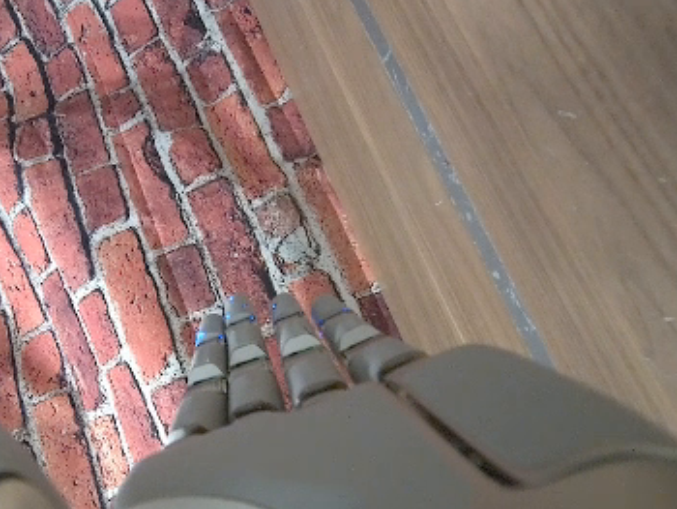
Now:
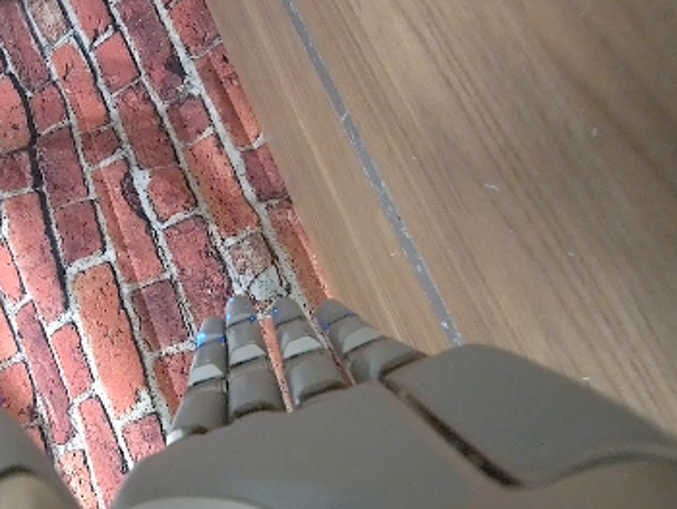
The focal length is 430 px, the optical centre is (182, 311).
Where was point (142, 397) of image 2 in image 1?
[170, 362]
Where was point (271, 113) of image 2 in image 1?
[300, 63]
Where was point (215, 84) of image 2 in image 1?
[237, 38]
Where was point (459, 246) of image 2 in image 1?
[519, 187]
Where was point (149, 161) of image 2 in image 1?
[171, 123]
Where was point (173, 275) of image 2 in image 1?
[198, 240]
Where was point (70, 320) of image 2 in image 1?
[96, 287]
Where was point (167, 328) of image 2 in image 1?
[194, 293]
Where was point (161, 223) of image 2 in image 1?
[185, 186]
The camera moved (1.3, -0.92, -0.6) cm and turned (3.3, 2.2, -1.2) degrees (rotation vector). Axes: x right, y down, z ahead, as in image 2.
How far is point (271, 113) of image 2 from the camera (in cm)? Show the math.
In image 1: (300, 63)
Lens distortion: small, but non-square pixels can throw off triangulation
Estimated depth ≈ 51.2 cm
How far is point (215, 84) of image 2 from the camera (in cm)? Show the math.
In image 1: (237, 38)
Lens distortion: small, but non-square pixels can throw off triangulation
Estimated depth ≈ 65.6 cm
